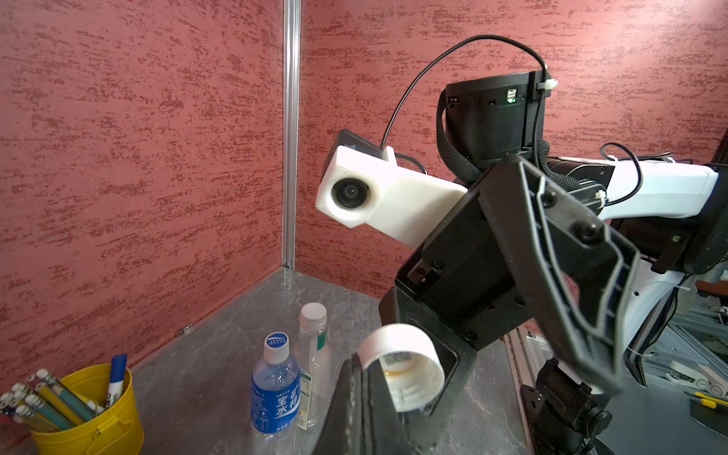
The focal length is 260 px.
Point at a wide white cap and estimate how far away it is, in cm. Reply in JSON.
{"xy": [403, 348], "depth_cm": 8.4}
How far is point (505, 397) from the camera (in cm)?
53.4
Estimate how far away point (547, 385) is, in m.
0.42
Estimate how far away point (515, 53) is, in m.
0.60
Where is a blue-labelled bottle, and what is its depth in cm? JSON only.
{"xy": [276, 381], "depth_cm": 31.8}
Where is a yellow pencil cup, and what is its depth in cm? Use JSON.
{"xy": [112, 435], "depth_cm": 32.3}
